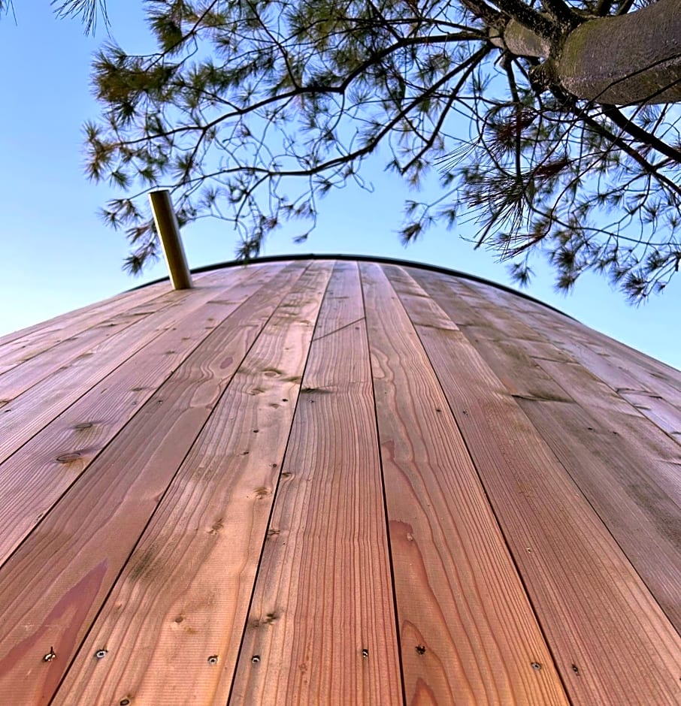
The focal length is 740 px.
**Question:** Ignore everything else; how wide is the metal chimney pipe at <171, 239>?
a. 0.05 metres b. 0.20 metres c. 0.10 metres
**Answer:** c

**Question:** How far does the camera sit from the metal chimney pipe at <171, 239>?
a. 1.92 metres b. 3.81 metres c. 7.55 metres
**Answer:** b

